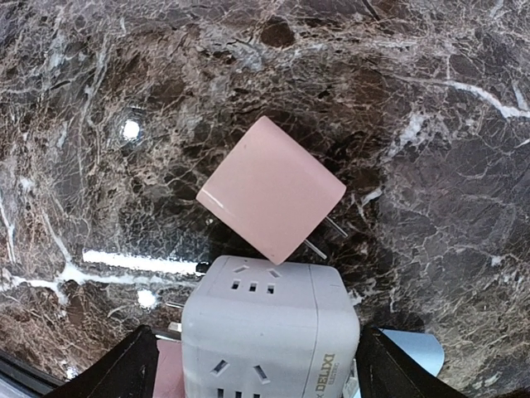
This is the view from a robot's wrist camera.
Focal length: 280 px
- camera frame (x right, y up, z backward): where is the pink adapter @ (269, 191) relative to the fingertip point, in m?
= (0.004, 0.055, -0.008)
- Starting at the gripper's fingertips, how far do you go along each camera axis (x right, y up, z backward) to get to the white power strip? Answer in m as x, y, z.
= (0.004, 0.012, 0.014)
